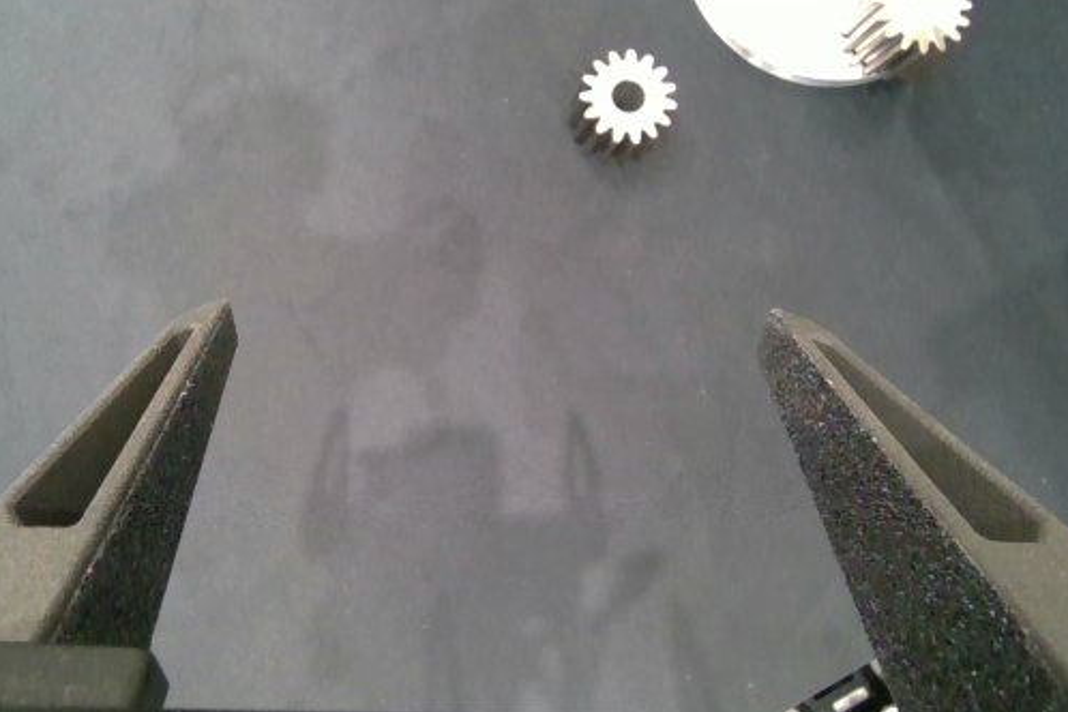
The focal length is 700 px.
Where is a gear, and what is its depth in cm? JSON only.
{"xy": [623, 108], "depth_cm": 31.1}
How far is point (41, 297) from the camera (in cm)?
30.7
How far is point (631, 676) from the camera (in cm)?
30.3
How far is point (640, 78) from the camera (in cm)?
30.1
